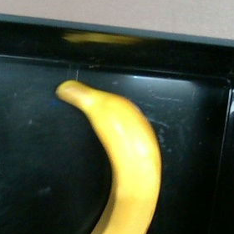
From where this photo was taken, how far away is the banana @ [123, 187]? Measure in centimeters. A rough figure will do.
About 24cm
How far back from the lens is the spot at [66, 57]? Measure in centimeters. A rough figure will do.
About 25cm
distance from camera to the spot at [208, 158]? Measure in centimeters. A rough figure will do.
About 28cm
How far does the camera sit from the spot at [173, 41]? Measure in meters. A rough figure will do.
About 0.17m
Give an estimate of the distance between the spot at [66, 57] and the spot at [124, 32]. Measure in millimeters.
About 100mm
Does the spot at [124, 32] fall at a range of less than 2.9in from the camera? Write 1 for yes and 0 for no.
0
